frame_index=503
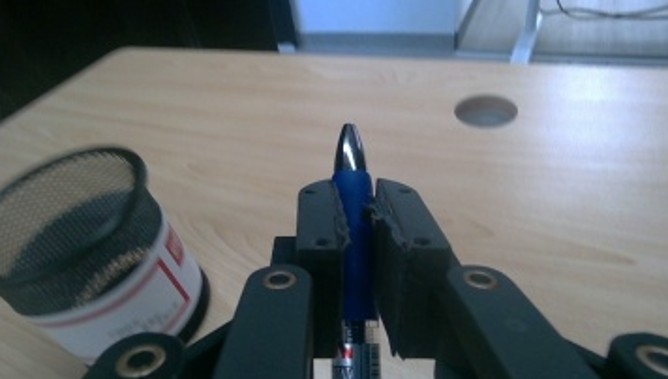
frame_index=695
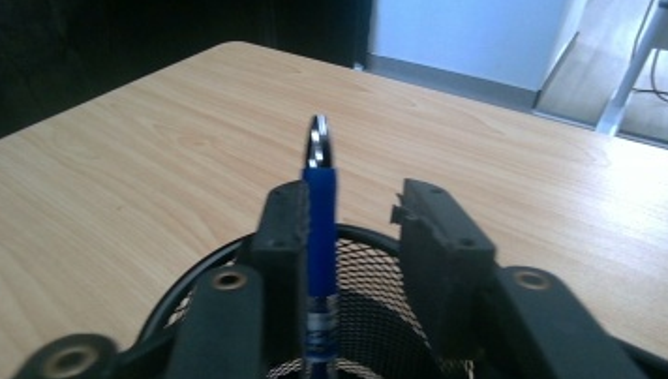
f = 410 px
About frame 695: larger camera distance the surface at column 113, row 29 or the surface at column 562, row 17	The surface at column 562, row 17.
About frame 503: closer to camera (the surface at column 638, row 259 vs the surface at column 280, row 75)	The surface at column 638, row 259.
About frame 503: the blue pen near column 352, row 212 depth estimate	94 mm.
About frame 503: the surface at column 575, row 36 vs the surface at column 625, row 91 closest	The surface at column 625, row 91.
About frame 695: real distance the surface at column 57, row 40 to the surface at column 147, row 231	1007 mm.
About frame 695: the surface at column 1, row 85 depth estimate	927 mm.
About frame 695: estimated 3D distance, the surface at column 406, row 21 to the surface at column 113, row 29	1158 mm.
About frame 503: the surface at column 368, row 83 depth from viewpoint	414 mm.
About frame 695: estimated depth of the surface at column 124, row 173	323 mm.
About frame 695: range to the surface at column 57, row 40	996 mm.
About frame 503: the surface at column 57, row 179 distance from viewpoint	215 mm.
